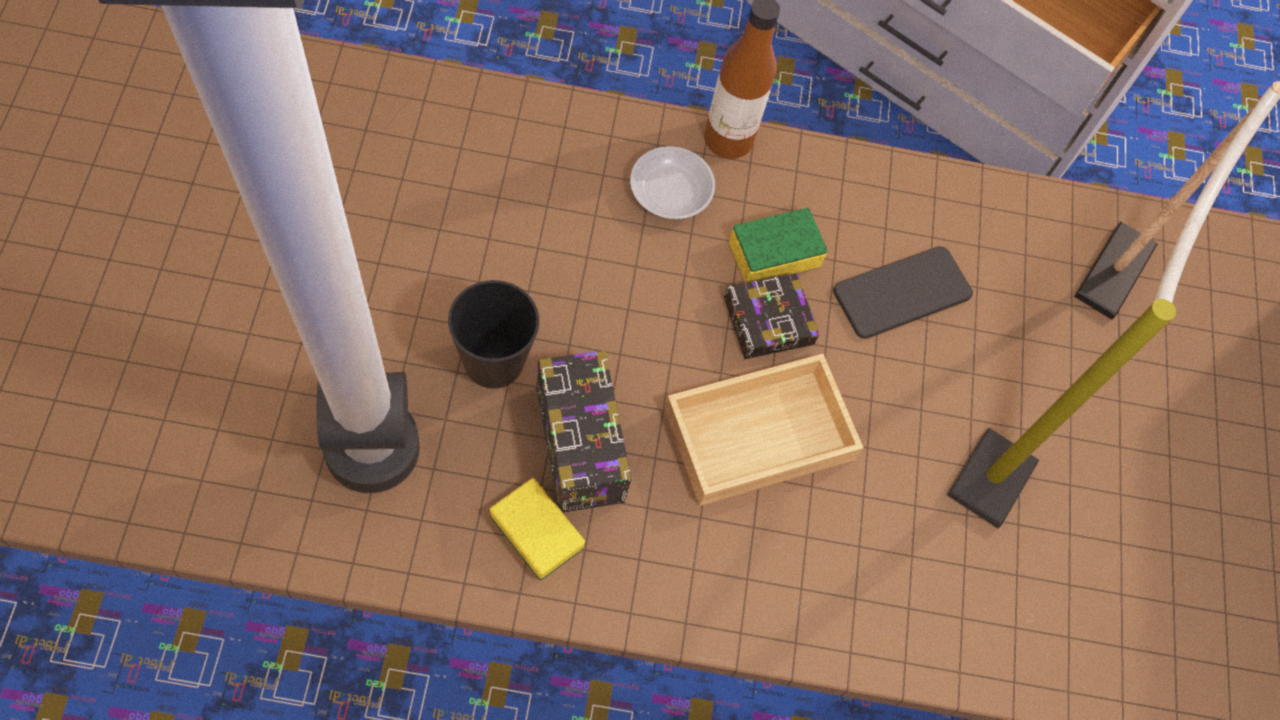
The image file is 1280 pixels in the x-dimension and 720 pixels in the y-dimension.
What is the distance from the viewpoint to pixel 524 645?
2134 millimetres

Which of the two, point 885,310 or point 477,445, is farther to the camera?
point 885,310

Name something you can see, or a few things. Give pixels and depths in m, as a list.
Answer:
- cup [493, 331]: 1.388 m
- bowl [672, 182]: 1.501 m

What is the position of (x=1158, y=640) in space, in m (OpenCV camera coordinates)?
(0.532, 0.288, 1.329)

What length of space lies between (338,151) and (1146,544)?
38.87 inches

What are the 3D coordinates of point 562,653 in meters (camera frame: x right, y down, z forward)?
(-0.128, 0.484, 2.135)

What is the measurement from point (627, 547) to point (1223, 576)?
63.2cm

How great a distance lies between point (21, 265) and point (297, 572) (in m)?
0.459

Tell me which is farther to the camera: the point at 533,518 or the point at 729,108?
the point at 729,108

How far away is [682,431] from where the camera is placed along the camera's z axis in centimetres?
133.4

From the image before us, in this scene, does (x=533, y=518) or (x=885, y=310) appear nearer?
(x=533, y=518)

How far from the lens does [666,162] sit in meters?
1.507

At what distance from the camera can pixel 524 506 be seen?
1.294 metres

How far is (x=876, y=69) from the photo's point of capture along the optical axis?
8.644ft

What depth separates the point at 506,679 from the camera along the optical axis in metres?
2.107

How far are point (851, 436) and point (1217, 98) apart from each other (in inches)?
73.63

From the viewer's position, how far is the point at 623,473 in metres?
1.267

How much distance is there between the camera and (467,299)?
1320 millimetres
